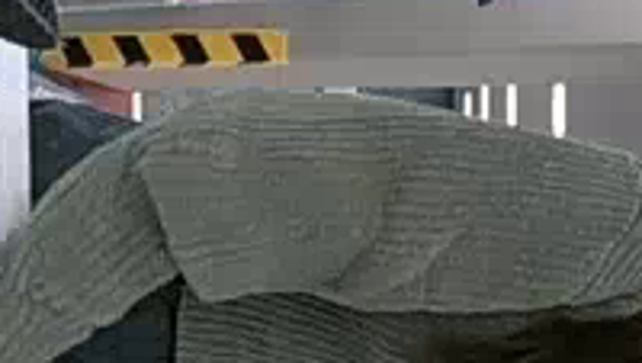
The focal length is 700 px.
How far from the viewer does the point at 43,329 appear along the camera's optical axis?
0.432 metres

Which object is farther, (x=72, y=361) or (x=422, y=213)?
(x=72, y=361)

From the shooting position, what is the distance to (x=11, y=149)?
559 millimetres

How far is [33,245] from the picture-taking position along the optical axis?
43.1 cm

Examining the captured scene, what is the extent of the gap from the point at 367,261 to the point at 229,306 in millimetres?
187

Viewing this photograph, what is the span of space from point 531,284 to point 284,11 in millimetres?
1817

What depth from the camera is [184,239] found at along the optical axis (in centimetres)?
40.8

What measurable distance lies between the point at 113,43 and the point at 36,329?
1.901 metres

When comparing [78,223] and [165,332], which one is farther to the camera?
[165,332]

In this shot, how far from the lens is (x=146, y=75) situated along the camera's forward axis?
8.309 ft

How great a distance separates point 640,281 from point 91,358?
0.440 metres

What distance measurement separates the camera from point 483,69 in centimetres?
241.4

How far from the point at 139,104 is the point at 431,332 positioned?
2881mm

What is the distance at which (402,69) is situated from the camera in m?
2.371

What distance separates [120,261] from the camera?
422 millimetres

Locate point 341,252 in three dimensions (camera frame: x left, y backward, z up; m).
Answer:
(-0.012, -0.411, -0.042)

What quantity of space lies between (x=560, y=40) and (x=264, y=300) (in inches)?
68.55

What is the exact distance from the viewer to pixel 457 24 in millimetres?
2080

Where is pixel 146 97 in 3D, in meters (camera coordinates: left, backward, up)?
(0.821, -3.299, 0.390)

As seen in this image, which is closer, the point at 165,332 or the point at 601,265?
the point at 601,265

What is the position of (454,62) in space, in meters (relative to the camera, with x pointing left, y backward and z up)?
(-0.429, -2.253, 0.380)
